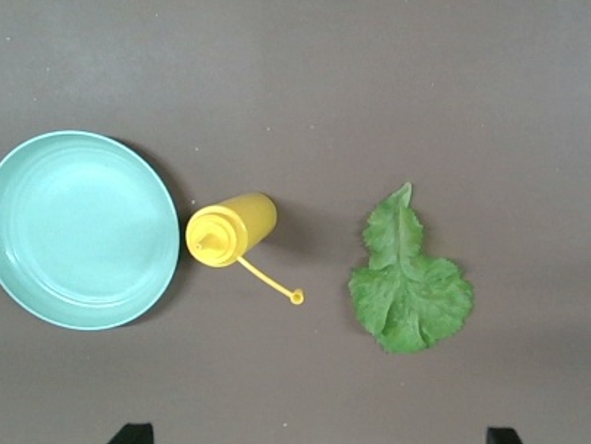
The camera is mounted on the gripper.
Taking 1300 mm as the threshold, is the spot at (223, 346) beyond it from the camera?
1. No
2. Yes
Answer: 1.
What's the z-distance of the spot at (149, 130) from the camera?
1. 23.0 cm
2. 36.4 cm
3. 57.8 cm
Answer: 3.
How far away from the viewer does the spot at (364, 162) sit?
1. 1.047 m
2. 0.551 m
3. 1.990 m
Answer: 2.
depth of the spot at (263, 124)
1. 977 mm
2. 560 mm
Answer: 2.
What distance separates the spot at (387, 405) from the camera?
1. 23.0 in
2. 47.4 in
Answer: 1.
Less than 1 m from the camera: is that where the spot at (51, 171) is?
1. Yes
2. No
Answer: 1.
